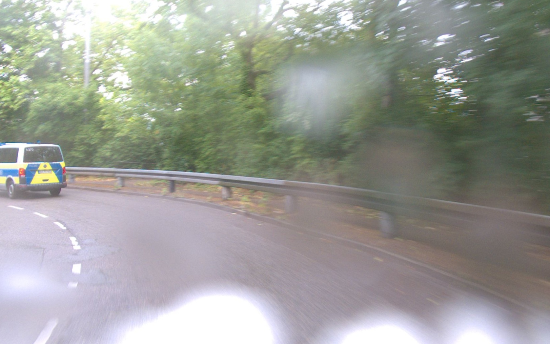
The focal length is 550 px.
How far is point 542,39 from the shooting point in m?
7.60

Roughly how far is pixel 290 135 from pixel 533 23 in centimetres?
963

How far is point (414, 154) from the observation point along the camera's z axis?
1177cm

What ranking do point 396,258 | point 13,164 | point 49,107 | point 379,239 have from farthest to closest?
point 49,107, point 13,164, point 379,239, point 396,258

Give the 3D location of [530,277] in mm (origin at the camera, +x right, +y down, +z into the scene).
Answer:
(2804, 1095, 6056)

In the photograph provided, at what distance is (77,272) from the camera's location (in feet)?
24.5

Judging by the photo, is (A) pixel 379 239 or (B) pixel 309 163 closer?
(A) pixel 379 239

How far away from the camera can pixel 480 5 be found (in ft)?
26.6

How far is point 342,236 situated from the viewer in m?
9.38

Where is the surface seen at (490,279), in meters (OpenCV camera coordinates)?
(2.37, 1.12, 6.08)

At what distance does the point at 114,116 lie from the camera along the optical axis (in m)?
24.1

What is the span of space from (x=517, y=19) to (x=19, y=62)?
1080 inches

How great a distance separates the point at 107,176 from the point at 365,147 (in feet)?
57.3

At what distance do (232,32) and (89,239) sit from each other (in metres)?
12.4

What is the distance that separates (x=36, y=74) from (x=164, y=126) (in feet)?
40.4

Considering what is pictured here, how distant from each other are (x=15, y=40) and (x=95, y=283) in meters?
29.6

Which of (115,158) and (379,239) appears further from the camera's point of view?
(115,158)

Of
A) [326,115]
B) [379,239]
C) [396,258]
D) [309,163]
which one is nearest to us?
[396,258]

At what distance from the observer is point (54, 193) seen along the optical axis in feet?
66.3

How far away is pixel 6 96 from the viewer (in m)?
31.4

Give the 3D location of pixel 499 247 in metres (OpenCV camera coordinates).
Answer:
(3.38, 1.08, 8.30)

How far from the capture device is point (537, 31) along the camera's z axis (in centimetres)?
888

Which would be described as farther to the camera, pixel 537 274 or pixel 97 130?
pixel 97 130
